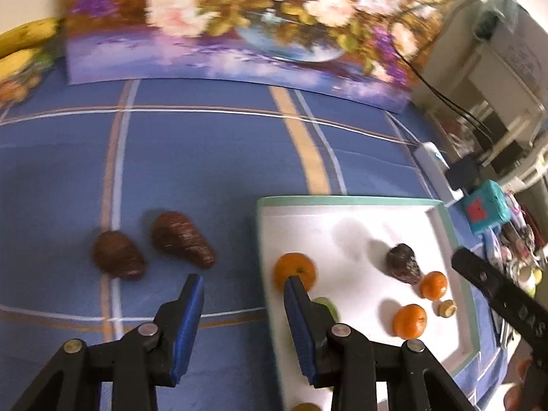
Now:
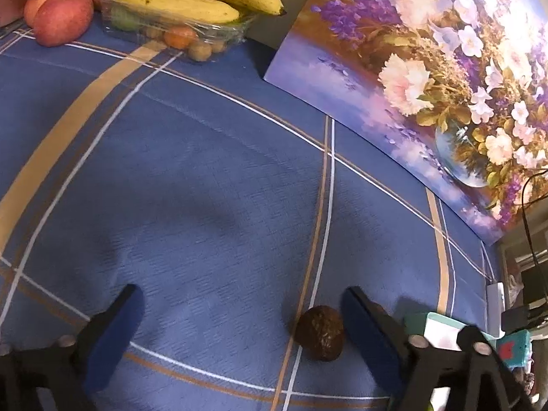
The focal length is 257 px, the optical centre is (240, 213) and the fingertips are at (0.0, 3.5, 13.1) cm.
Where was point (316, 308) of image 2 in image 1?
[102, 236]
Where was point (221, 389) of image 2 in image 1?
[60, 325]
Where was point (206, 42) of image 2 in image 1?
[20, 85]
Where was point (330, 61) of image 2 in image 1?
[105, 39]
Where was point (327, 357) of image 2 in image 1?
[135, 276]
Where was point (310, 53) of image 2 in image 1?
[88, 44]
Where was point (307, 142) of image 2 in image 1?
[101, 113]
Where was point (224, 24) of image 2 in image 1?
[24, 65]
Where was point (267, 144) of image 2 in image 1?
[67, 133]
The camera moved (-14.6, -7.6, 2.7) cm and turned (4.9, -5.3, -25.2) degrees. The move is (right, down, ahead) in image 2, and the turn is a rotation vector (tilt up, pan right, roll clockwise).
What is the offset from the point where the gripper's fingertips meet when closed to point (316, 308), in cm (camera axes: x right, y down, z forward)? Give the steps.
In image 1: (102, 236)
Lens distortion: too large to triangulate
Estimated depth ≈ 16.2 cm
Right of the camera ≈ 5.2 cm
Down from the camera ≈ 6.5 cm
From the fingertips = (right, down, depth) - fingertips = (5.2, 6.5, 16.2) - (0.0, 3.5, 13.1) = (5.2, 3.0, 3.1) cm
Between the fingers? no
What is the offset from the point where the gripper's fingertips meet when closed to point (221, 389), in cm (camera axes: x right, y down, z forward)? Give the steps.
In image 1: (60, 325)
Lens distortion: too large to triangulate
Estimated depth ≈ 13.7 cm
Right of the camera ≈ -1.2 cm
Down from the camera ≈ 11.3 cm
From the fingertips = (right, down, depth) - fingertips = (-1.2, 11.3, 13.7) - (0.0, 3.5, 13.1) = (-1.2, 7.8, 0.6) cm
Between the fingers? no
